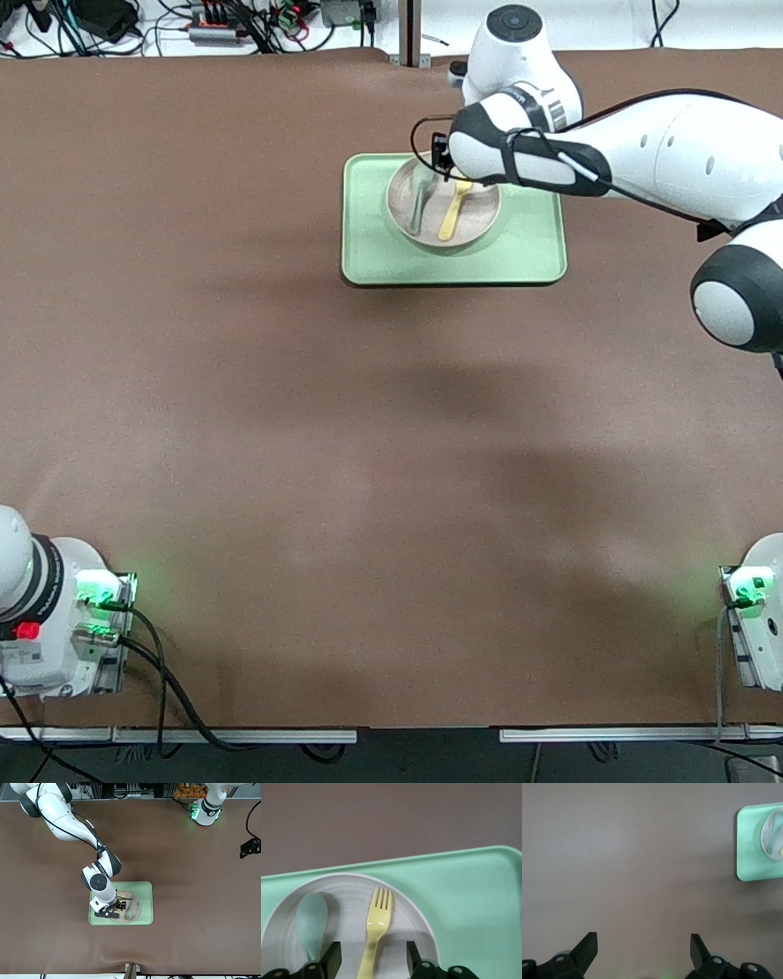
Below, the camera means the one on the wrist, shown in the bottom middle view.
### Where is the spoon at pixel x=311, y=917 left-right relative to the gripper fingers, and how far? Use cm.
Left 6.9 centimeters

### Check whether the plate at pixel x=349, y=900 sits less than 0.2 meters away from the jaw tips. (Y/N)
Y

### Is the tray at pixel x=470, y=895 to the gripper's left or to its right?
Right

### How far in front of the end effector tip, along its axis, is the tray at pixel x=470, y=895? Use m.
Around 0.027 meters

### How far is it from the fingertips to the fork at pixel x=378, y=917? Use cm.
Around 3.2 centimeters

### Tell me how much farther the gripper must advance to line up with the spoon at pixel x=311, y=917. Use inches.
Around 0.8 inches

